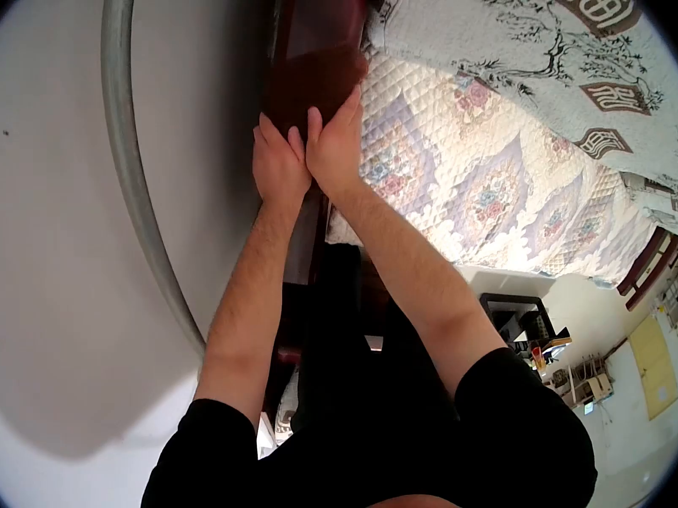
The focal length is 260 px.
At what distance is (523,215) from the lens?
0.569 m

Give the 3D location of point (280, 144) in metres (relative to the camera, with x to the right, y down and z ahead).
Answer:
(-0.081, -0.157, 0.346)

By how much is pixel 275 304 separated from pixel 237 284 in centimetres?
5.8

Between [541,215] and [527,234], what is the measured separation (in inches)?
2.90

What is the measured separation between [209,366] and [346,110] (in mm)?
381

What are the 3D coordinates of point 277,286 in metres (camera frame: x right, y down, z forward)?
(-0.084, 0.044, 0.351)

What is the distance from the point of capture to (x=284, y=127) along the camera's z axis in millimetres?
340

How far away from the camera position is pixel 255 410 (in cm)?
27.4

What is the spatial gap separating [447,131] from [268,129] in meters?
0.348

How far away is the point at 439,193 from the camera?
56.0 cm

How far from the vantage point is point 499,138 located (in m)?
0.452

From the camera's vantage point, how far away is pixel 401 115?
45.0cm

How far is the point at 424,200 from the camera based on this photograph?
57.9 centimetres

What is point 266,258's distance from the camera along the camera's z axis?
0.343 m

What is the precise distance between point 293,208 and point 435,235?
417mm

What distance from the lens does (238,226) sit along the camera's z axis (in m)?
0.524

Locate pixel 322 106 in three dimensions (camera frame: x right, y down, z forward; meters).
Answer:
(-0.021, -0.206, 0.324)

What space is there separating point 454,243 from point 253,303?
1.812 ft
